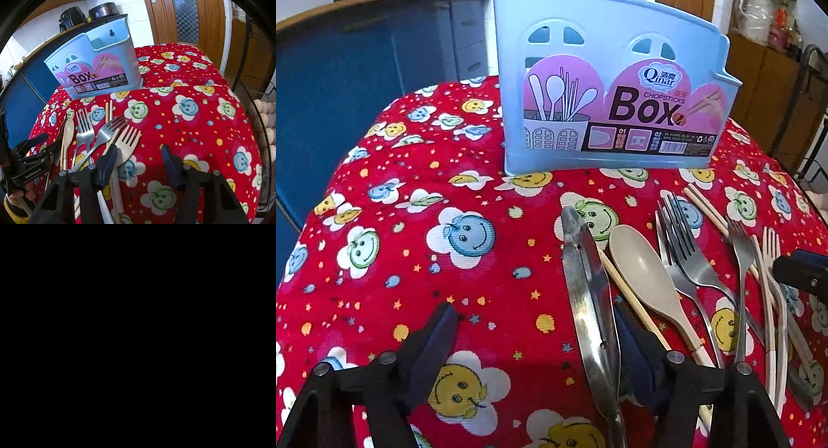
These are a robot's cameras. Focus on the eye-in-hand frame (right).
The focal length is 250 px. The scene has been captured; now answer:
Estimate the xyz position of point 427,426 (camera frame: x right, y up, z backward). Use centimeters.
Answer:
(-5.2, -8.6, -7.3)

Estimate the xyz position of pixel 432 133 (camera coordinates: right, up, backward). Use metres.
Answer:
(-0.129, 0.102, -0.246)

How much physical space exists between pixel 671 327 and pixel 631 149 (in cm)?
12.5

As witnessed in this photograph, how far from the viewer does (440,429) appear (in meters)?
0.073

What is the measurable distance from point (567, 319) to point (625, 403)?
0.166 feet

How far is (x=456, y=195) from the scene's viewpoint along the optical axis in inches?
6.60

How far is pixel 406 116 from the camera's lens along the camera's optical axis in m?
0.275

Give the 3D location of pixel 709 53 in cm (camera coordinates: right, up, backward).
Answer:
(10.9, 11.7, -11.8)

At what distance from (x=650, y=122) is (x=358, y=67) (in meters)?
0.618

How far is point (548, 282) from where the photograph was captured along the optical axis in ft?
0.425

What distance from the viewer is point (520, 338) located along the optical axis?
11.0 centimetres

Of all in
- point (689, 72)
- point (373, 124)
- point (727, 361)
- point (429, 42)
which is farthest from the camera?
point (429, 42)

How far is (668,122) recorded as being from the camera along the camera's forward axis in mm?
161

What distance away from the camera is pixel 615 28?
111 mm

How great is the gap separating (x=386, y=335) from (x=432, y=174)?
141mm

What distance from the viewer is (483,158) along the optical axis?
0.213 meters

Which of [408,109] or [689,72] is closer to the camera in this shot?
[689,72]

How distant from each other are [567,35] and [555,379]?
176mm

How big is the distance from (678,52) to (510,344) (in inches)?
7.63

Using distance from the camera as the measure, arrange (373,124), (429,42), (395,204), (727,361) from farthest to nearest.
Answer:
(429,42)
(373,124)
(395,204)
(727,361)

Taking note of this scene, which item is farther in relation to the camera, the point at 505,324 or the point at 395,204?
the point at 395,204

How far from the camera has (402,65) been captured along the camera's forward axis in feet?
1.732

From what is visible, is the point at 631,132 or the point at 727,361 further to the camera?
the point at 631,132
